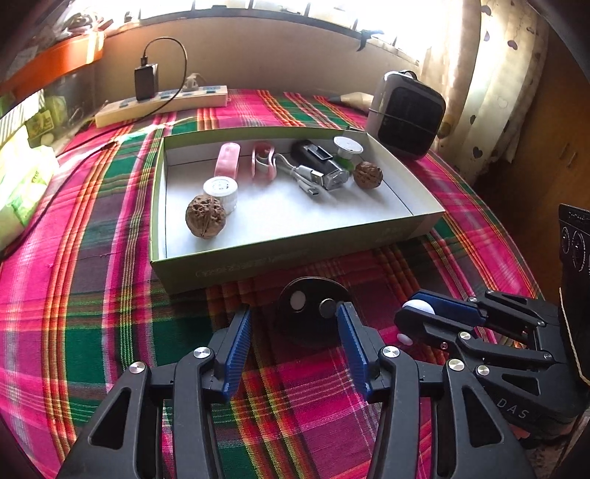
Give me the range from the camera to pixel (217, 396). Reply in plain English. Pixel (217, 396) has a depth from the camera of 6.3 centimeters.
How far away from the viewer does pixel (368, 361) sit? Reply in plain English. Relative to the camera, pixel (368, 361) sits at a depth of 7.2 centimeters.
For this image, determine the depth of pixel (360, 121). Reply in plain English. From the lens, pixel (360, 121) is about 40.0 centimeters away.
What depth does the camera see pixel (221, 434) at? Reply in plain English. Pixel (221, 434) is at a depth of 8.3 centimeters.
At what distance from the camera does pixel (246, 191) appear? Reply in plain English. From the lens, pixel (246, 191) is about 18.8 centimeters away.
Range to pixel (431, 258)? Reply in plain English. The range from the camera to pixel (431, 258) is 19.1 centimeters.
